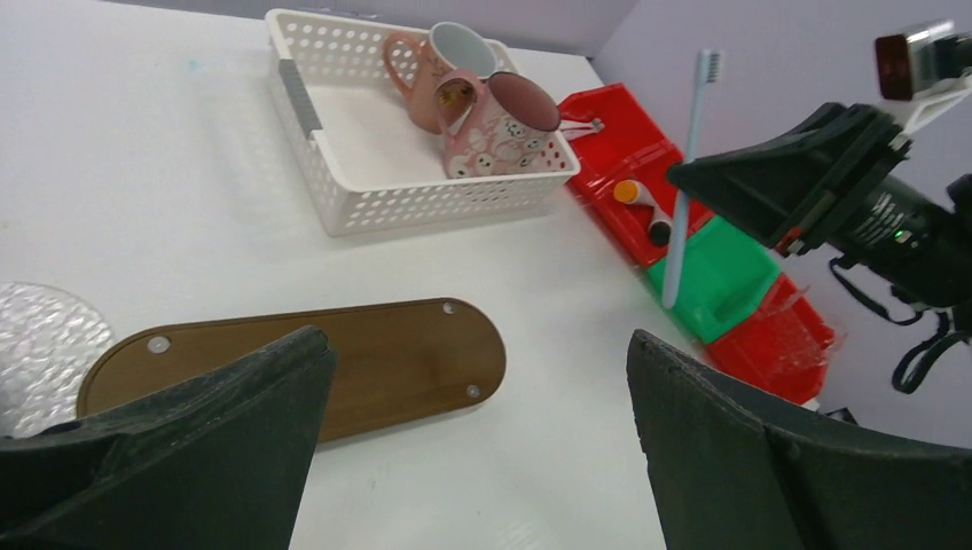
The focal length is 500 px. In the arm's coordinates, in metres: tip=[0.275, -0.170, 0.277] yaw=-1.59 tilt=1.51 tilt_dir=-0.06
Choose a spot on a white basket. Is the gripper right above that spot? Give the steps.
White basket: pixel (369, 159)
Spot straight below the gripper: (303, 497)
Error right in the image ≈ -0.006 m, ignoring height (the point only appears right of the landing spot because of the viewpoint)
Error up in the image ≈ 0.331 m
Image right, in the arm's axes = (cos(yaw), sin(yaw)) = (cos(-1.59), sin(-1.59)) = (-0.019, -1.000)
Image up, in the arm's axes = (-sin(yaw), cos(yaw)) = (1.000, -0.019)
Move = error right × image right + error up × image up = -0.006 × (-0.019, -1.000) + 0.331 × (1.000, -0.019) = (0.331, 0.000) m
Target = tip + move = (0.275, -0.170) + (0.331, 0.000) = (0.606, -0.170) m
Length of the move = √(0.331² + 0.000²) = 0.331 m
Lined up (within 0.02 m)? 0.331 ≥ 0.02, so no
